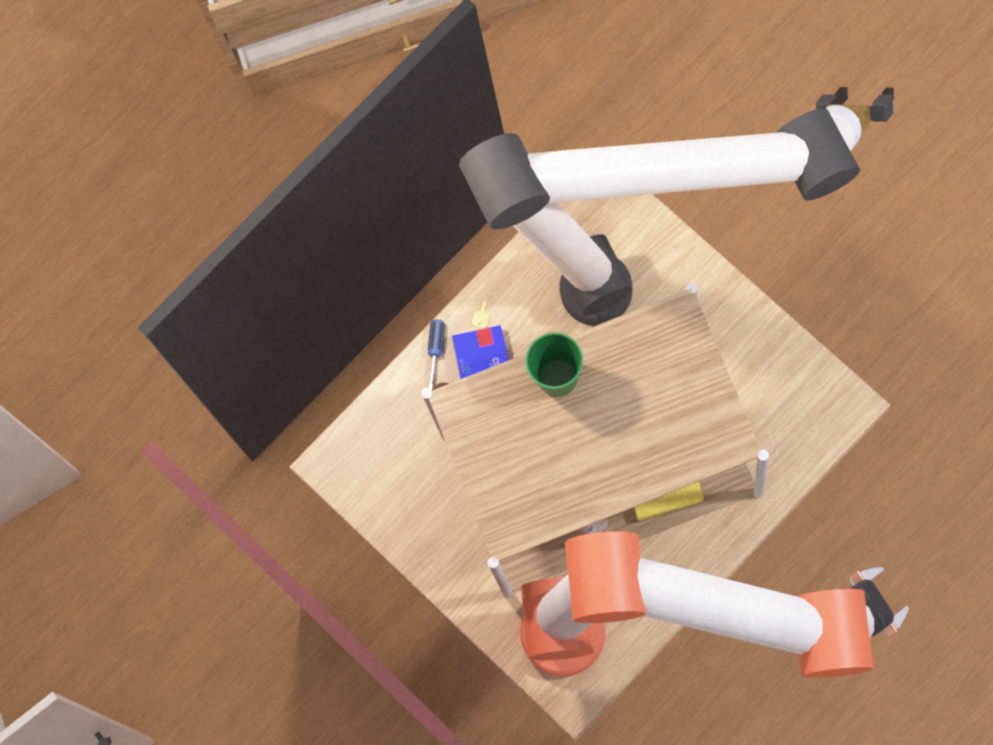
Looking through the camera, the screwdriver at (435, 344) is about 4.04 meters away.
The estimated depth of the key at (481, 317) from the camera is 4.06 meters.
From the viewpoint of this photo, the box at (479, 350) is 4.02 meters away.
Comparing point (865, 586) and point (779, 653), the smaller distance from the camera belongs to point (865, 586).
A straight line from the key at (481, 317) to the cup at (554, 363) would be 0.35 meters long.
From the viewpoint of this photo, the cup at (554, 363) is 3.73 meters away.
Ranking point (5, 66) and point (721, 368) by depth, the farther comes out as point (5, 66).
